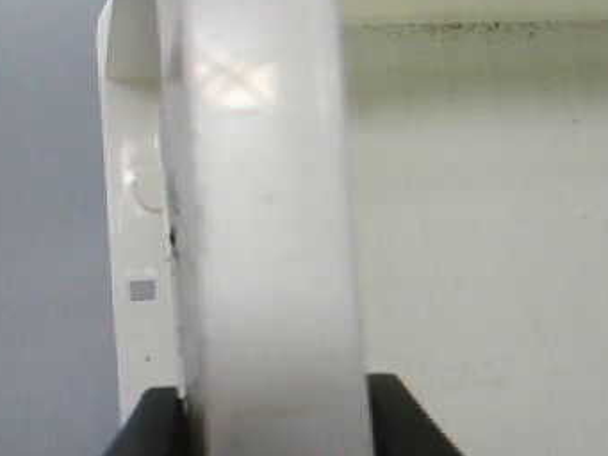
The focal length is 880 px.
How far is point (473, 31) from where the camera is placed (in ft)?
1.106

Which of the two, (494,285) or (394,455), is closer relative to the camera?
(394,455)

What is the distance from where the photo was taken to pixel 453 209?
327 mm

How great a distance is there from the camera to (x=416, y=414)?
10.9 cm

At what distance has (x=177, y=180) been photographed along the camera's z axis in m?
0.090

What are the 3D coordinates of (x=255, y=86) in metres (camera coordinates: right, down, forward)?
(-0.005, -0.014, 0.085)

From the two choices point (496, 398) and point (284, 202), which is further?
point (496, 398)

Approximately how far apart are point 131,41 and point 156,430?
0.175 meters

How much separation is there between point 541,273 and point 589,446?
0.211 ft

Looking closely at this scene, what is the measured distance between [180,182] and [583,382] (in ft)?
0.904

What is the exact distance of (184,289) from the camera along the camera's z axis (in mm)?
87

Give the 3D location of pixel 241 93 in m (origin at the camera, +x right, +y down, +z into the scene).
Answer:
(-0.006, -0.013, 0.085)

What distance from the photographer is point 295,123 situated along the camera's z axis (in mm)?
85

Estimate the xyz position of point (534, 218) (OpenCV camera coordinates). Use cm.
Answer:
(8.6, -0.4, 33.5)

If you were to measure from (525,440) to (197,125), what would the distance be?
0.267 m

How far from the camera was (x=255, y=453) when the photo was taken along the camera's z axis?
8.3 centimetres

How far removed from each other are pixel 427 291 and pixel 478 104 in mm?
74

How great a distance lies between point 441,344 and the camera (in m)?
0.318

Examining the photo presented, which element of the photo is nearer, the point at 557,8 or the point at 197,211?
the point at 197,211

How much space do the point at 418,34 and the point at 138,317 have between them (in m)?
0.149

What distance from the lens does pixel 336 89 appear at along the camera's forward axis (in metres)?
0.086
